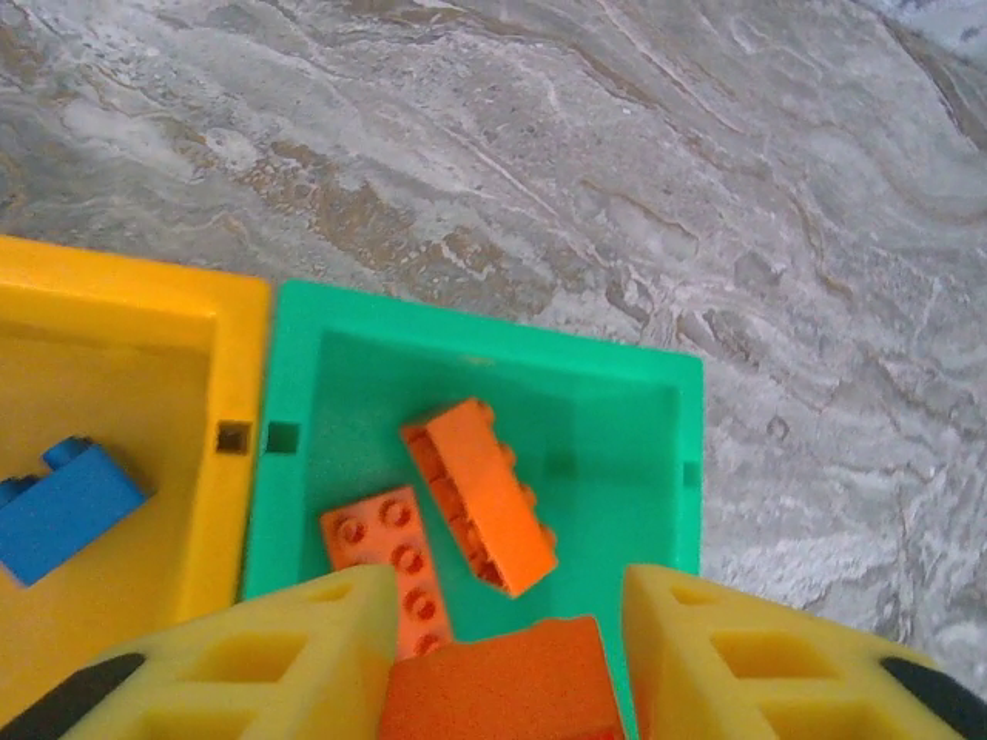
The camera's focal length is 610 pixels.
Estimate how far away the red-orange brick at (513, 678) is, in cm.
8.4
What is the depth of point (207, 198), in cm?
20.0
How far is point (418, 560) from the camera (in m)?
0.203
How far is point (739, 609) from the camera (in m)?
0.073
